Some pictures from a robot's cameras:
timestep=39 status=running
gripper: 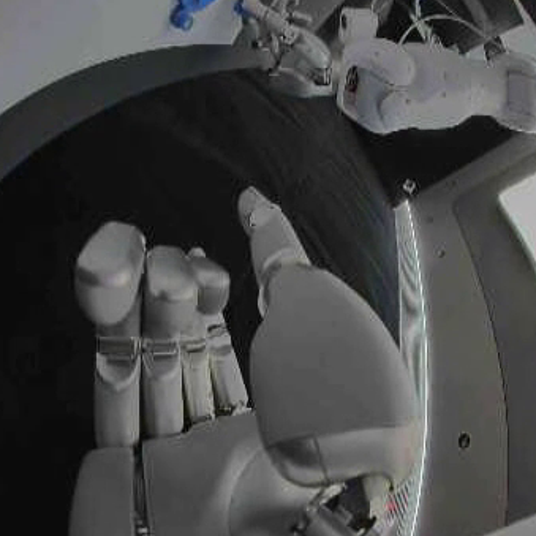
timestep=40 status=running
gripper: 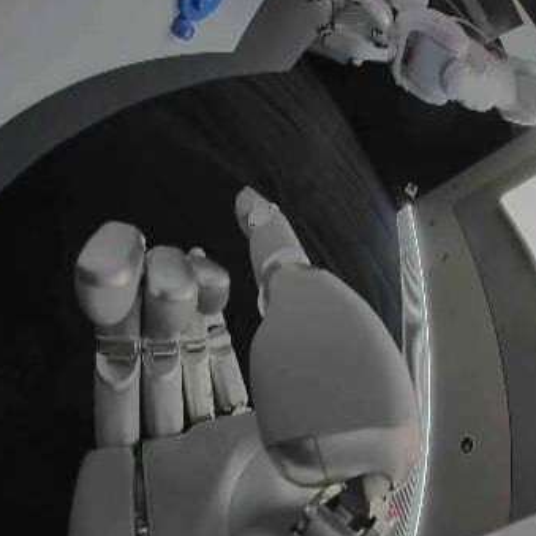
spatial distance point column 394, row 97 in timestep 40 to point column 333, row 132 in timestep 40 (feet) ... 3
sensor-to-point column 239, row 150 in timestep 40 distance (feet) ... 3
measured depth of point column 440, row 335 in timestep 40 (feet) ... 5
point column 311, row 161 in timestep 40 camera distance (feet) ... 4
